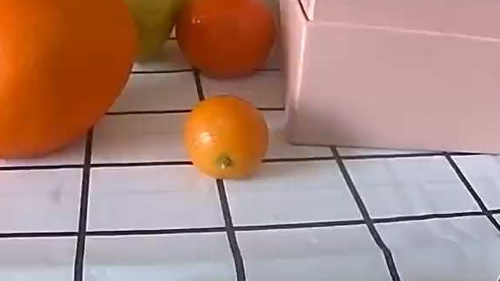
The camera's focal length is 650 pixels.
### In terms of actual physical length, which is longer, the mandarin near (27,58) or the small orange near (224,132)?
the mandarin

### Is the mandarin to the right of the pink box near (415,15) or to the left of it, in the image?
left

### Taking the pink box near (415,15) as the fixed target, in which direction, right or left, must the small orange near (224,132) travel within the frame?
right

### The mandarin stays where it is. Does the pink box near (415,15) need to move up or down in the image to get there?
down

